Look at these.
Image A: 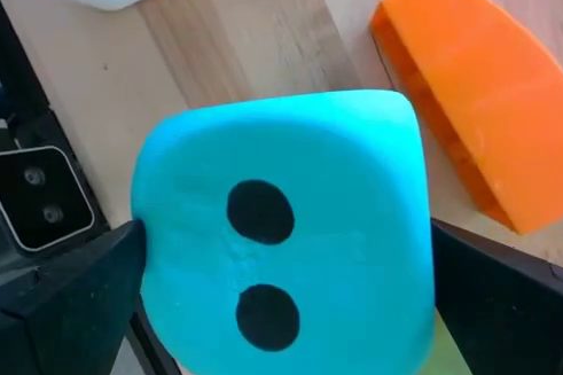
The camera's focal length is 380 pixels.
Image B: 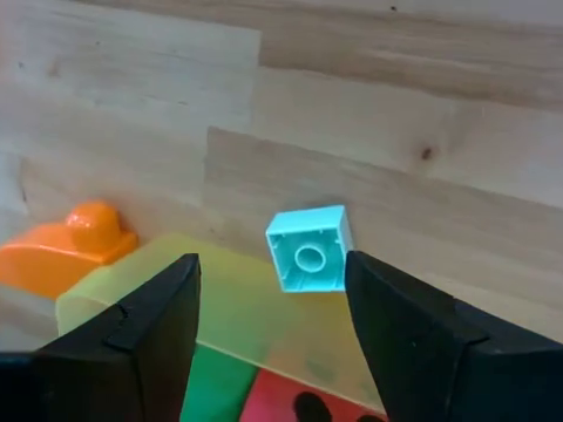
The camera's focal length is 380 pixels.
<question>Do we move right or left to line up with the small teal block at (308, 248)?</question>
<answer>right</answer>
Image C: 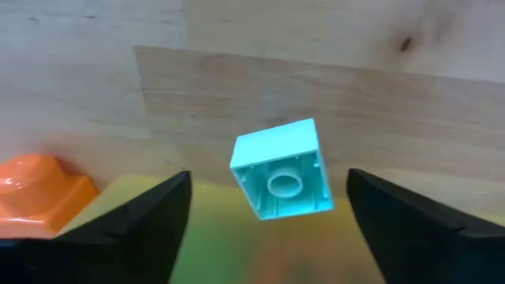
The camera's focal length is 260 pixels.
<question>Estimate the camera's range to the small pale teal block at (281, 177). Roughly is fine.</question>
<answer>99 mm</answer>
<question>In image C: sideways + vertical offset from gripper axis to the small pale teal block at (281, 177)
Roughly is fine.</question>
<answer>right 1 mm; up 8 mm</answer>
